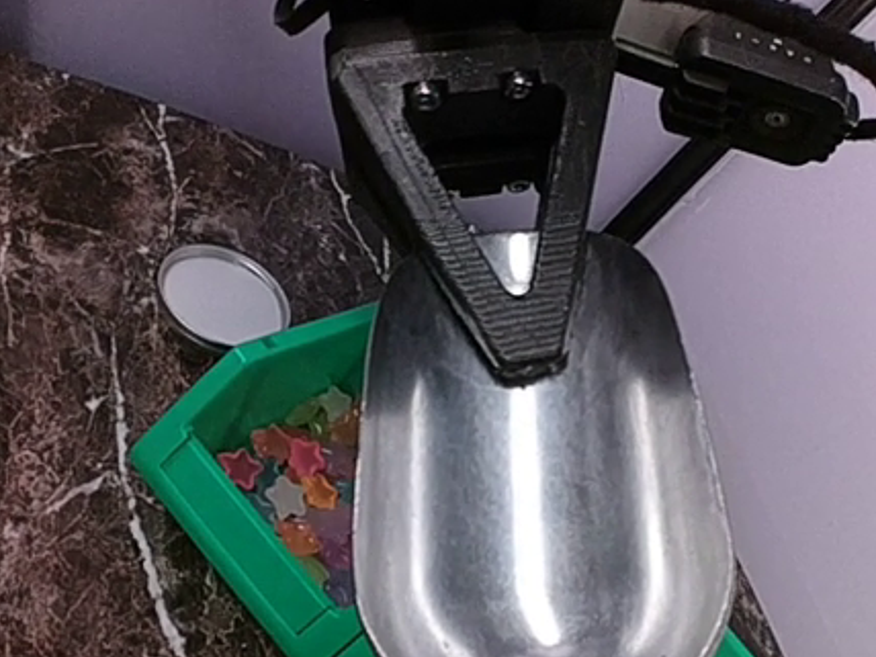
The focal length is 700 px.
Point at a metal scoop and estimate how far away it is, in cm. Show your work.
Position in the image: (545, 557)
Endpoints: (360, 600), (731, 551)
Size in pixels = √((731 - 360)² + (600 - 551)²) = 374 px
True size ≈ 6.9 cm
Depth = focal length × true size / size in pixels = 700 × 6.9 / 374 = 12.9 cm
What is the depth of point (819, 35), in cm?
15.4
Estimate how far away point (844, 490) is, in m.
0.590
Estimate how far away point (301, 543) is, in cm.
30.3
